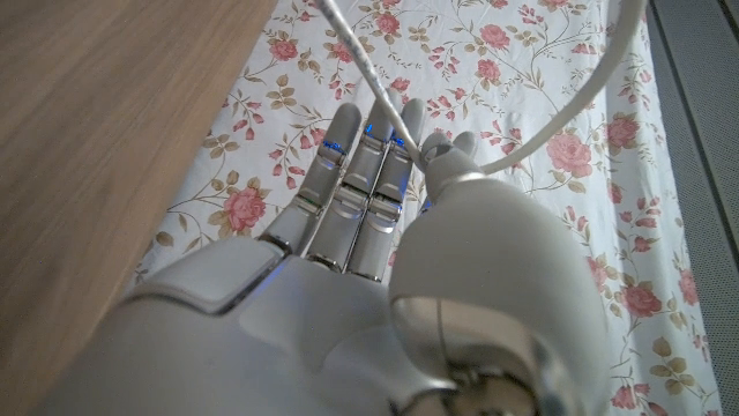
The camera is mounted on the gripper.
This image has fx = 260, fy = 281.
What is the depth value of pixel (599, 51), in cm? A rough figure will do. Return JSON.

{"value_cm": 55}

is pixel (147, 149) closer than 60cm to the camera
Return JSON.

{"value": true}

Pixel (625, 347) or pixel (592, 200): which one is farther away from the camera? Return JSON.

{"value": "pixel (592, 200)"}

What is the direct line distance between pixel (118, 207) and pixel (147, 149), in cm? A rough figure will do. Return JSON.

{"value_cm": 7}

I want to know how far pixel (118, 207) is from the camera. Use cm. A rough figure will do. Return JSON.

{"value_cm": 27}

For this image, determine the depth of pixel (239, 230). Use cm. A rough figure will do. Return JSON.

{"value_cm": 36}

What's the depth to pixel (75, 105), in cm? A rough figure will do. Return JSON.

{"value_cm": 21}

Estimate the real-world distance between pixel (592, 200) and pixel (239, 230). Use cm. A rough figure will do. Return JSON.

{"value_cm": 57}

